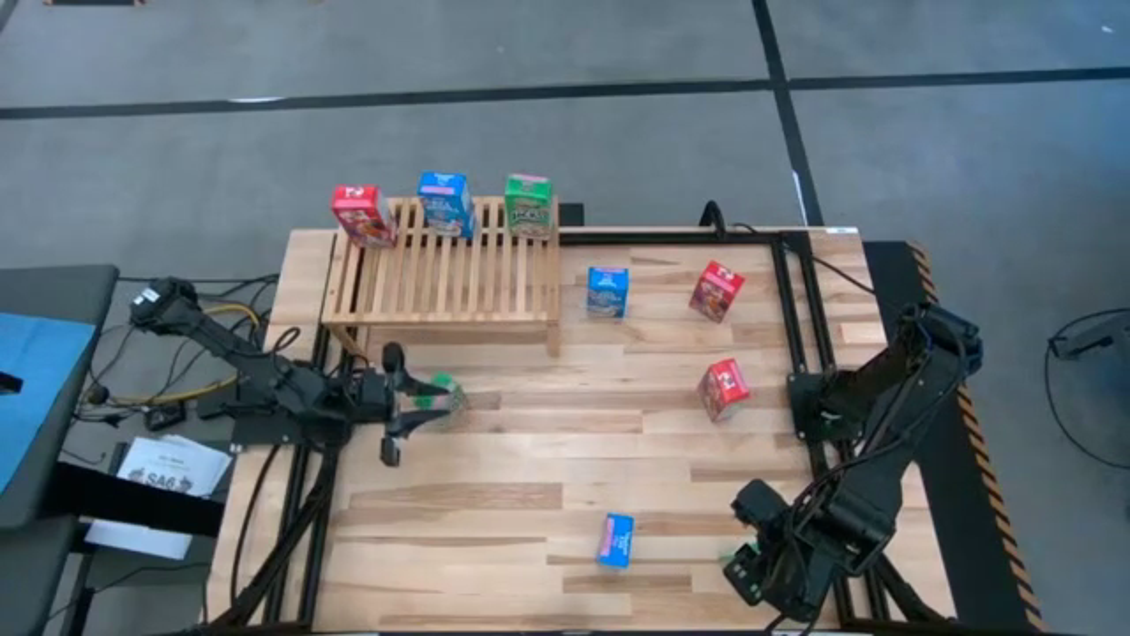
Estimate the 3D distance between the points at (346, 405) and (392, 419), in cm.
7.0
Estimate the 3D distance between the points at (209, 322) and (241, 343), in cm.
5.4
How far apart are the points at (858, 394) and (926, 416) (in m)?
0.28
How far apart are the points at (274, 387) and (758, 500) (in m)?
0.70
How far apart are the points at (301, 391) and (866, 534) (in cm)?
69.9
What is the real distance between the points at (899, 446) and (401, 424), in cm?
63.5
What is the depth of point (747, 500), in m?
0.73
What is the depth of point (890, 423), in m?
0.60
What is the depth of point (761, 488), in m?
0.74
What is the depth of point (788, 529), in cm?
68.0
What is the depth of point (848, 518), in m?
0.58
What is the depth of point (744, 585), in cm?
68.9
